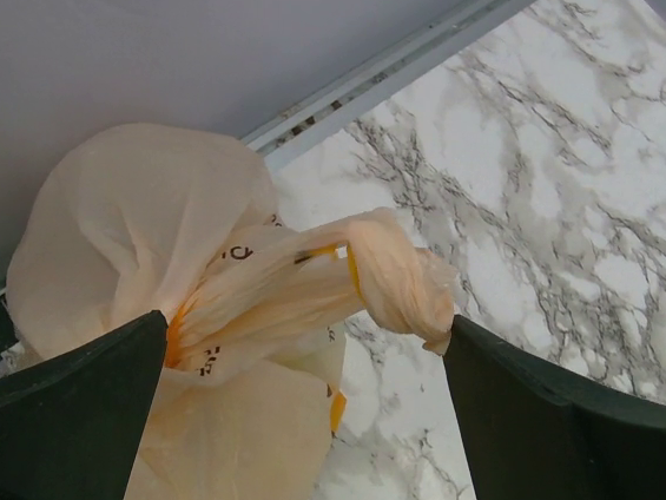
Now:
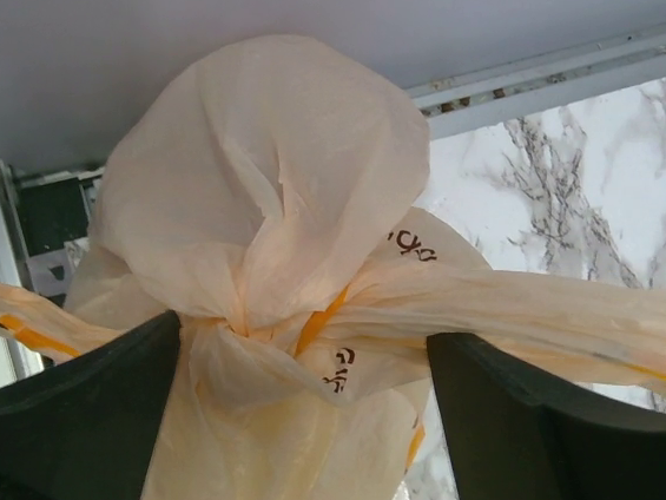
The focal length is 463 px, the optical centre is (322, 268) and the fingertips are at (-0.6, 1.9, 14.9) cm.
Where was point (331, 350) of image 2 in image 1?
[201, 353]
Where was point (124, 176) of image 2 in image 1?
[20, 279]
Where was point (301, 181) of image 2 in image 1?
[146, 237]
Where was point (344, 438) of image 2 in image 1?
[253, 418]
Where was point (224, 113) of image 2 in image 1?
[77, 205]
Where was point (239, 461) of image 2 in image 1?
[168, 461]
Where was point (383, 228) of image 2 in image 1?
[207, 251]
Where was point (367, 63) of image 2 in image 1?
[199, 122]
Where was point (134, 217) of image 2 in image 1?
[30, 309]
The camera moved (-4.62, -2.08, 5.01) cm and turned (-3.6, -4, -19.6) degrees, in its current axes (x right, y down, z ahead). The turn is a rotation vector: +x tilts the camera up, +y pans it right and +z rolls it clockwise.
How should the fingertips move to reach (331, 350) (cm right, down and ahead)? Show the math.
Match in image 1: (201, 353)
Lens distortion: small
Without the rotation = (201, 353) rotated by (3.6, 4, 19.6) degrees = (219, 284)
Parallax in x = 219 - 331 = -112 px
Pixels from centre = 219 - 322 = -103 px
Depth = (focal length · move right - pixels from centre · move ahead) / parallax = (463 · (-4.62) - (-103) · 5.01) / (-112) = (-2139.06 - (-516.03)) / (-112) = -1623.03 / (-112) = 14.5 cm
Right of the camera = (x - centre x) · depth / focal length = (331 - 322) · 14.5 / 463 = 0.3 cm
Down from the camera = (y - centre y) · depth / focal length = (350 - 268) · 14.5 / 463 = 2.6 cm
From the fingertips = (right, down, depth) - fingertips = (0.3, 2.6, 14.5) - (-0.6, 1.9, 14.9) = (0.9, 0.7, -0.4) cm
If I closed now, would that point be between the fingertips? yes
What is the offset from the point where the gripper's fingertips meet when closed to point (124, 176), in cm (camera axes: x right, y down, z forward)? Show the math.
Match in image 1: (20, 279)
Lens distortion: too large to triangulate
Depth by eye ≈ 20.7 cm
Right of the camera = (x - centre x) · depth / focal length = (124 - 322) · 20.7 / 463 = -8.9 cm
Down from the camera = (y - centre y) · depth / focal length = (176 - 268) · 20.7 / 463 = -4.1 cm
From the fingertips = (right, down, depth) - fingertips = (-8.9, -4.1, 20.7) - (-0.6, 1.9, 14.9) = (-8.3, -6.0, 5.8) cm
If I closed now, would that point be between the fingertips? no
